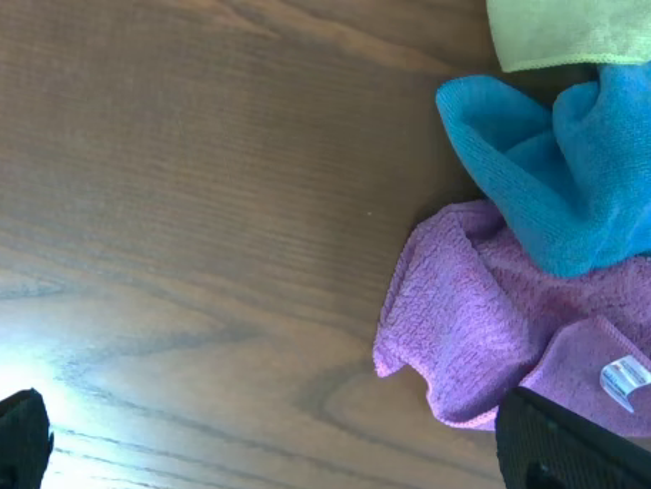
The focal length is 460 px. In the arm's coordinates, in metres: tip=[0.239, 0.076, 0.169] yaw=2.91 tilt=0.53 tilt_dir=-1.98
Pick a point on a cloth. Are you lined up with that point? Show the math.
Cloth: pixel (600, 171)
Spot straight below the gripper: (235, 341)
Error right in the picture ≈ 0.182 m
Error up in the picture ≈ 0.090 m
Picture right, in the arm's axes = (cos(yaw), sin(yaw)) = (cos(2.91), sin(2.91)) = (-0.973, 0.230)
Picture up, in the arm's axes = (-sin(yaw), cos(yaw)) = (-0.230, -0.973)
Move = error right * picture right + error up * picture up = 0.182 * (-0.973, 0.230) + 0.090 * (-0.230, -0.973) = (-0.198, -0.046) m
Target = tip + move = (0.239, 0.076) + (-0.198, -0.046) = (0.041, 0.030) m
Length of the move = sqrt((-0.198)^2 + (-0.046)^2) = 0.203 m
Lined up (within 0.02 m)? 0.203 >= 0.02, so no
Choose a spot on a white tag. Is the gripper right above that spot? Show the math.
White tag: pixel (626, 375)
Spot straight below the gripper: (235, 341)
Error right in the picture ≈ 0.236 m
Error up in the picture ≈ -0.020 m
Picture right, in the arm's axes = (cos(yaw), sin(yaw)) = (cos(2.91), sin(2.91)) = (-0.973, 0.230)
Picture up, in the arm's axes = (-sin(yaw), cos(yaw)) = (-0.230, -0.973)
Move = error right * picture right + error up * picture up = 0.236 * (-0.973, 0.230) + (-0.020) * (-0.230, -0.973) = (-0.225, 0.074) m
Target = tip + move = (0.239, 0.076) + (-0.225, 0.074) = (0.014, 0.150) m
Length of the move = sqrt((-0.225)^2 + 0.074^2) = 0.237 m
Lined up (within 0.02 m)? 0.237 >= 0.02, so no
